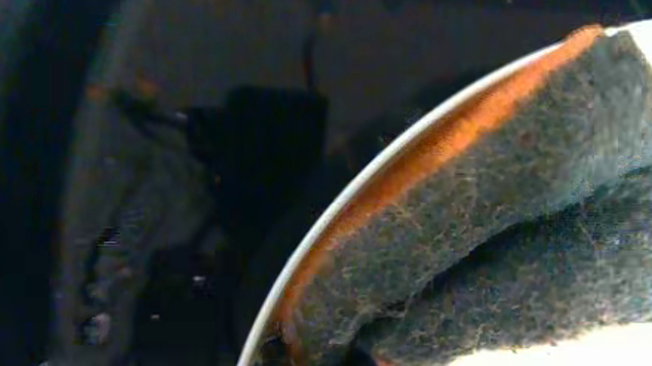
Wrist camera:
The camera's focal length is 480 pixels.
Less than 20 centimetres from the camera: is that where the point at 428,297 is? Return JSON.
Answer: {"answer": true}
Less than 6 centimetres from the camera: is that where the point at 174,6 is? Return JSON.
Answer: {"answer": false}
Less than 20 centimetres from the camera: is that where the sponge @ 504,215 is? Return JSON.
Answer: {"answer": true}
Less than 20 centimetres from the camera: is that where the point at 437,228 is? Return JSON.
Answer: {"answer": true}
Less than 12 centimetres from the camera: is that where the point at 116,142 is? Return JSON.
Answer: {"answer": true}
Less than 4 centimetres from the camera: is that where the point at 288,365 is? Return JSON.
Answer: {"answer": false}
